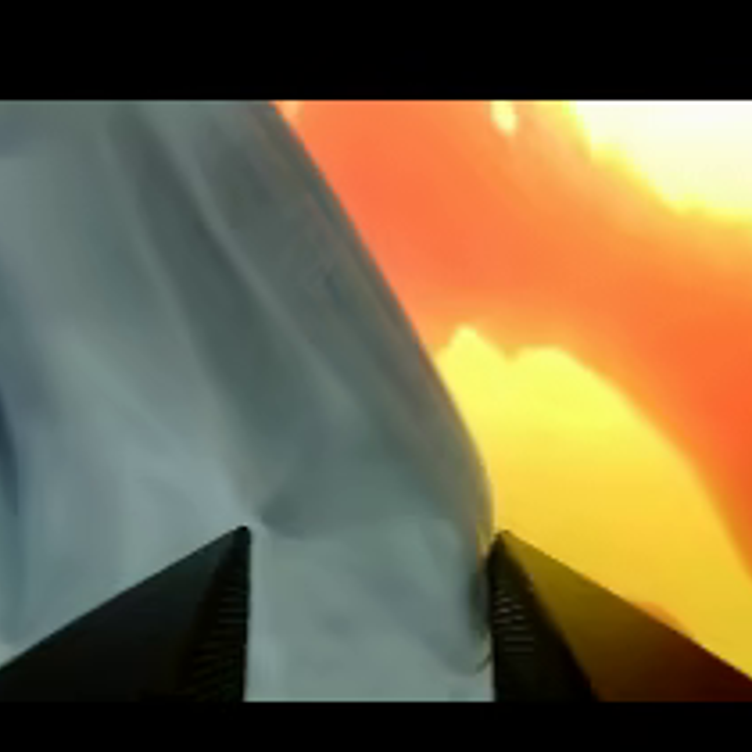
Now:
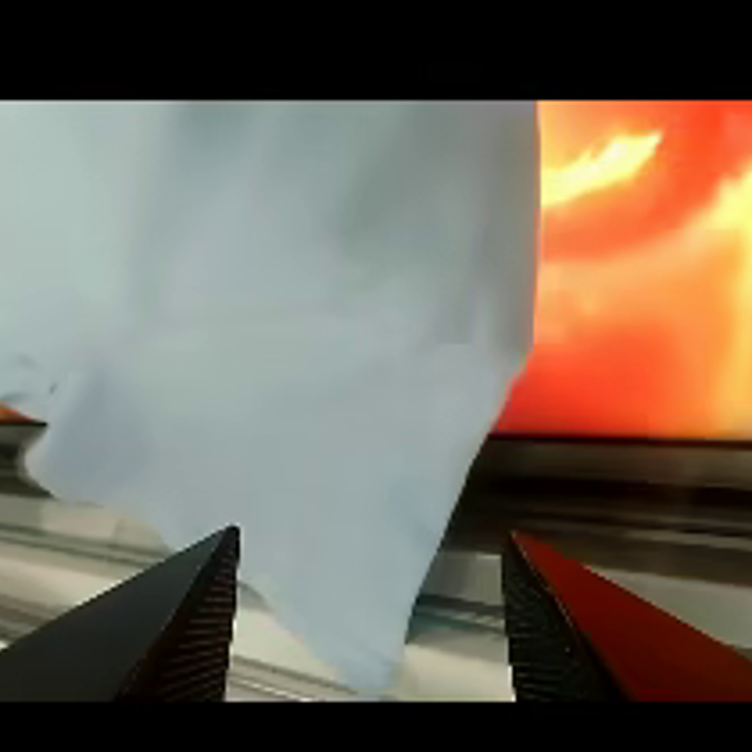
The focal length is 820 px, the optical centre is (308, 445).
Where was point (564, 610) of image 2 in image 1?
on the gripper
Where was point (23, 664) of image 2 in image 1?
on the gripper
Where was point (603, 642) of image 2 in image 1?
on the gripper
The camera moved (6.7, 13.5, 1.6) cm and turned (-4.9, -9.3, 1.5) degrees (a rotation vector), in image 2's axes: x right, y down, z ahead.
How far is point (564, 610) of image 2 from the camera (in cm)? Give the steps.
In image 1: it moves with the camera, so can't triangulate
Depth by eye ≈ 13.5 cm
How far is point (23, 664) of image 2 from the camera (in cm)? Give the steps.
In image 1: it moves with the camera, so can't triangulate
Depth by eye ≈ 11.2 cm
